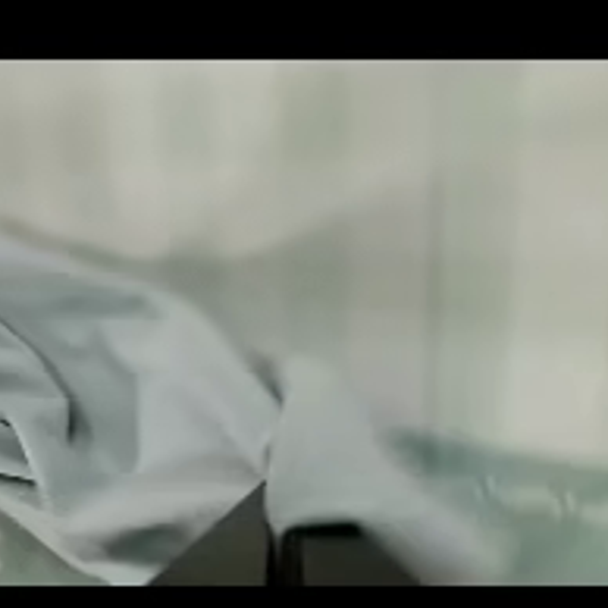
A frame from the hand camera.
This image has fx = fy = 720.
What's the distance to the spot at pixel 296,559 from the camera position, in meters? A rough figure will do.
about 0.16 meters
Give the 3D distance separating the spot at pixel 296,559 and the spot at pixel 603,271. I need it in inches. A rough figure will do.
about 7 inches
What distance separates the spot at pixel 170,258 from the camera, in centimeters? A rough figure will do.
about 40 centimeters
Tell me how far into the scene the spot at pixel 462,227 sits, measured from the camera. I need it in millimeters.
about 309 millimeters
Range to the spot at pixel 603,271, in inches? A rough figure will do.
about 11 inches
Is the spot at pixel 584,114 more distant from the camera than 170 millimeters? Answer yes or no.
yes
